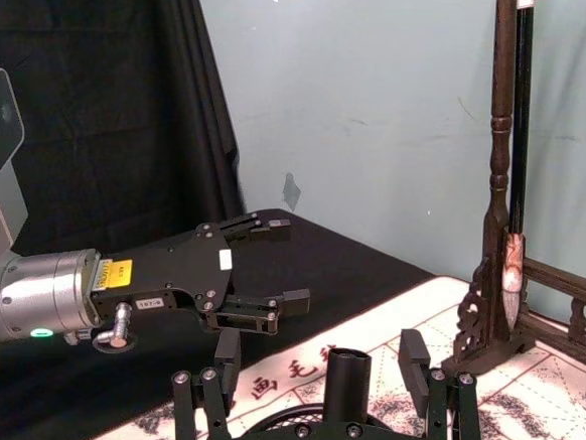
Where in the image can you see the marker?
(346, 383)

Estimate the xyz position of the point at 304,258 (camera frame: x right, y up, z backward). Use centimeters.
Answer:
(1.7, -5.4, -56.1)

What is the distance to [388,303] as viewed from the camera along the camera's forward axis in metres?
0.440

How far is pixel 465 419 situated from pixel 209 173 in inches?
30.87

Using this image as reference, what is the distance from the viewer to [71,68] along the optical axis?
2.377ft

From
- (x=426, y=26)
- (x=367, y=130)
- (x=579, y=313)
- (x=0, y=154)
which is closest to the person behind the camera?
(x=0, y=154)

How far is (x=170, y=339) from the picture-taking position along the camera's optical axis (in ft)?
1.348

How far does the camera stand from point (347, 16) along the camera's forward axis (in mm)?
500

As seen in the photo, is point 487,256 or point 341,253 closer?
point 487,256

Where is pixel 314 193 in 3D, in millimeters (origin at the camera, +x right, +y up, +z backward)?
(37, 45, -682)

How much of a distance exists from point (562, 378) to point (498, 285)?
0.098 metres

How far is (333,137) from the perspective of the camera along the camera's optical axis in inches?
23.38

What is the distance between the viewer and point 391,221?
1.781 ft

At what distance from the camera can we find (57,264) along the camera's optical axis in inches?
10.55

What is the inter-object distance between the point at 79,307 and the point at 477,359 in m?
0.303

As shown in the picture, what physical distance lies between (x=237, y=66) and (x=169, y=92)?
16.3 cm

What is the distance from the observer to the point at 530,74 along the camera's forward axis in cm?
23.8

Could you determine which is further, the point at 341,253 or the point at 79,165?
the point at 79,165
